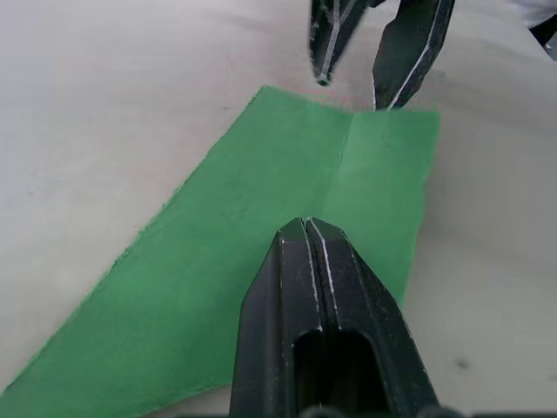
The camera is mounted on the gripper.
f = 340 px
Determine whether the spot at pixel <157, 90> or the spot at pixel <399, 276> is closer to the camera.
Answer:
spot at pixel <399, 276>
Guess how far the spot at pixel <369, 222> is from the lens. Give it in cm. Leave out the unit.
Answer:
10.7
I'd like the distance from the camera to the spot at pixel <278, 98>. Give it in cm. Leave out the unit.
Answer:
14.5
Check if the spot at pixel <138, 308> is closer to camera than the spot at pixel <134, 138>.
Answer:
yes
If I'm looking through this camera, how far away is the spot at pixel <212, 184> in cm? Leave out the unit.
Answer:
11.1
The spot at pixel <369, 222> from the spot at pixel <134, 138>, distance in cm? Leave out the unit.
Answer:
9.1
